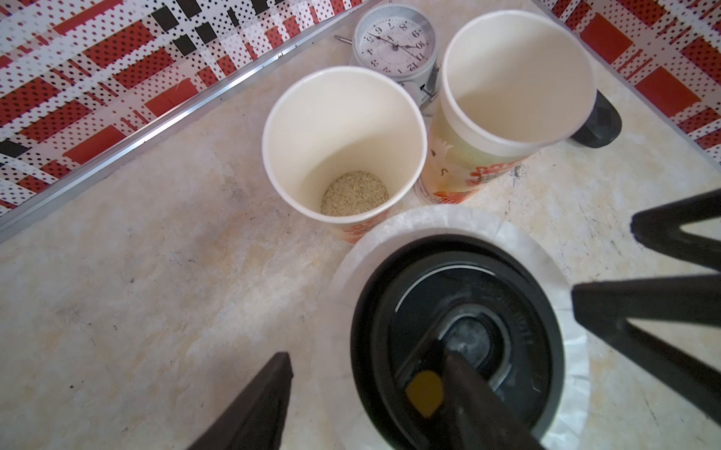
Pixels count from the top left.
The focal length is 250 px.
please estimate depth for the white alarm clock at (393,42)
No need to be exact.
Estimated at 30 cm.
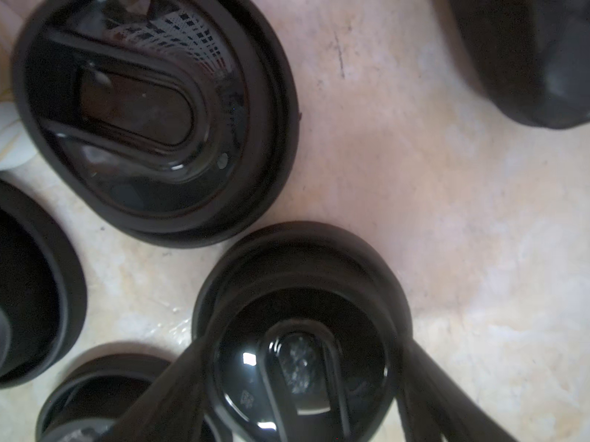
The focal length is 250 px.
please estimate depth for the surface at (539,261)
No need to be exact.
Estimated at 10 cm.
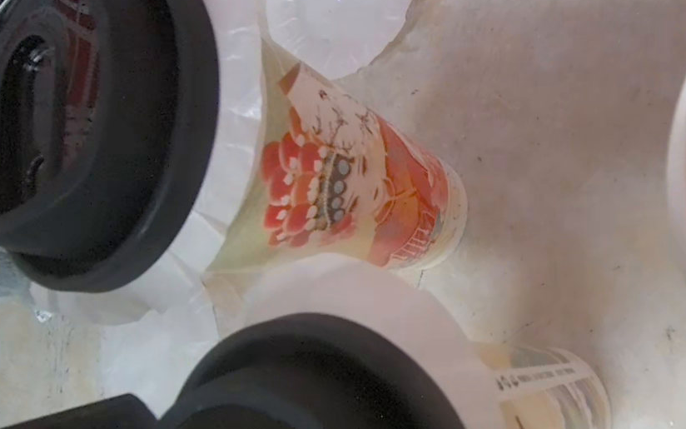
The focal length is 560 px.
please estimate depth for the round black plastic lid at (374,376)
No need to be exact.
Estimated at 10 cm.
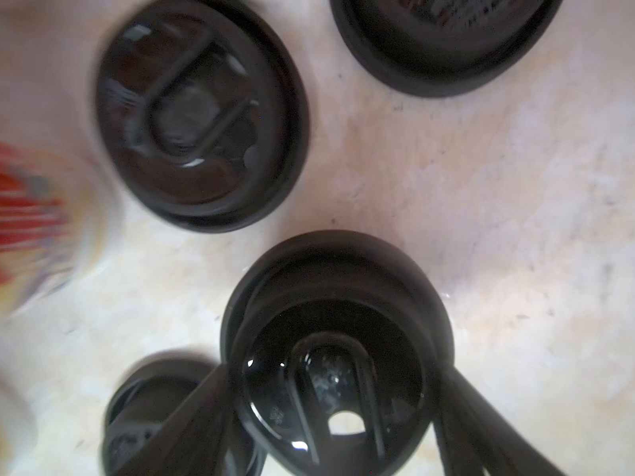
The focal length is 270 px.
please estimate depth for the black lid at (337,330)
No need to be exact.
Estimated at 9 cm.
